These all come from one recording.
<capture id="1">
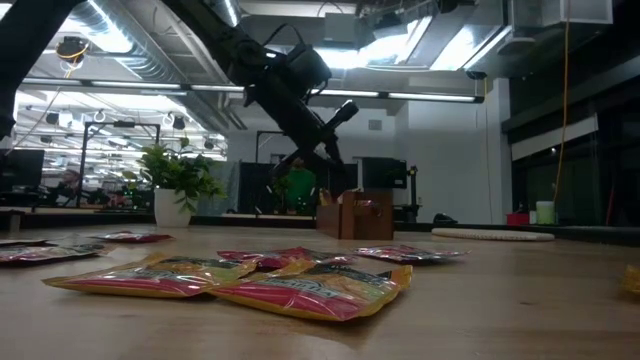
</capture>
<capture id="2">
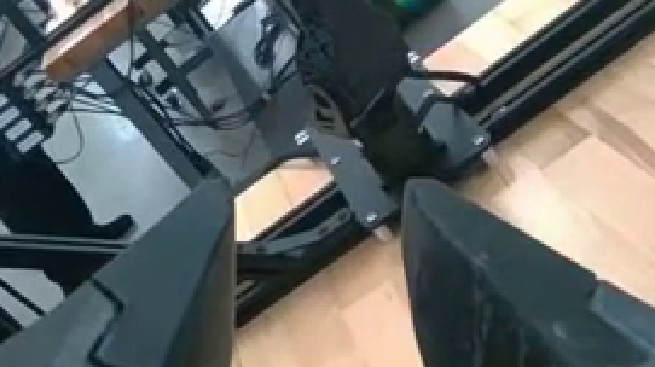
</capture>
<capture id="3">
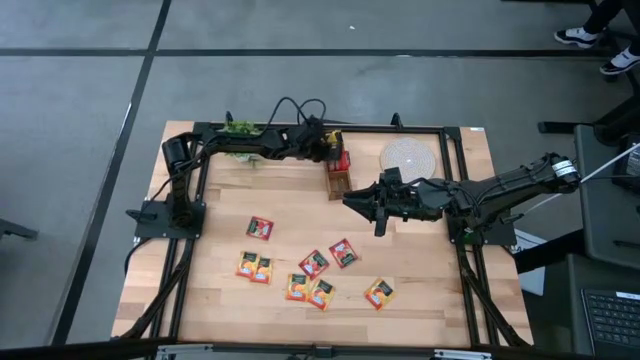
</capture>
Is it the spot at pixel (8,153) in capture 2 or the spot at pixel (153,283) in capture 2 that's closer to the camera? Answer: the spot at pixel (153,283) in capture 2
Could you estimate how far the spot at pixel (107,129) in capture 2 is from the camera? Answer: 346 cm
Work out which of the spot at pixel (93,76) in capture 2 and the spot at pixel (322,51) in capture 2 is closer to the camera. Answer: the spot at pixel (322,51) in capture 2
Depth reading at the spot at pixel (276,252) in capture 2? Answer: 68 cm
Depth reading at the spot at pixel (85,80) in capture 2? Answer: 191 cm
